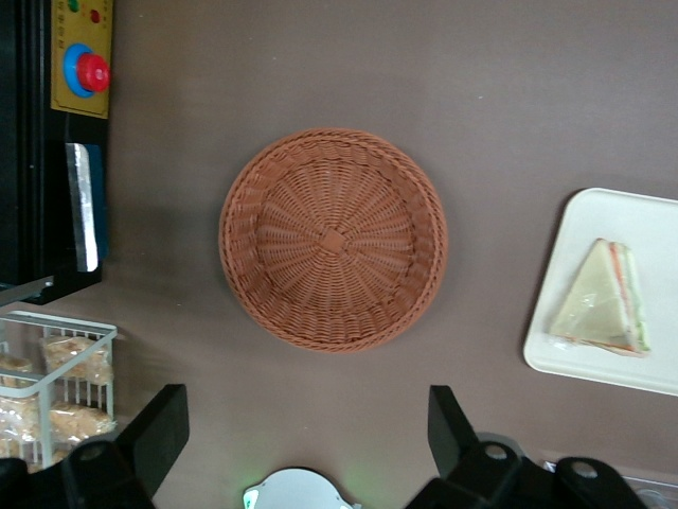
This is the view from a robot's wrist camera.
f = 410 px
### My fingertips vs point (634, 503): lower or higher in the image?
Higher

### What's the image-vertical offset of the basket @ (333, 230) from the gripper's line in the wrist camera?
Up by 0.025 m

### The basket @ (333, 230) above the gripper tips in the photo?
Yes

